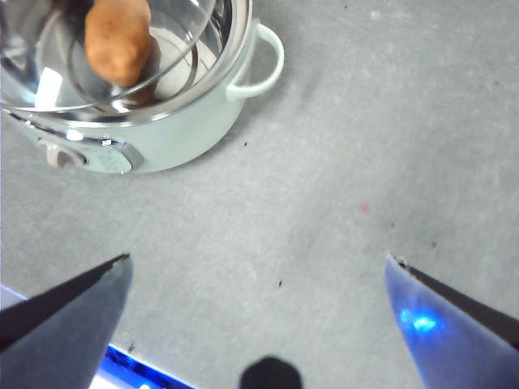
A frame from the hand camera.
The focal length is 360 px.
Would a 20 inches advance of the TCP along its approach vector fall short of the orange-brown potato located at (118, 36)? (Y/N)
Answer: N
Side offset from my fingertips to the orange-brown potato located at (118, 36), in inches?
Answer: 5.1 inches left
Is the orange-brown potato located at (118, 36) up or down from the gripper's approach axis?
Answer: up
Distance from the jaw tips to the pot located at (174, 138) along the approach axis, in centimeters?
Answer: about 20.9 centimeters
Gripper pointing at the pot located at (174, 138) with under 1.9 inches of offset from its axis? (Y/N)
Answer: N
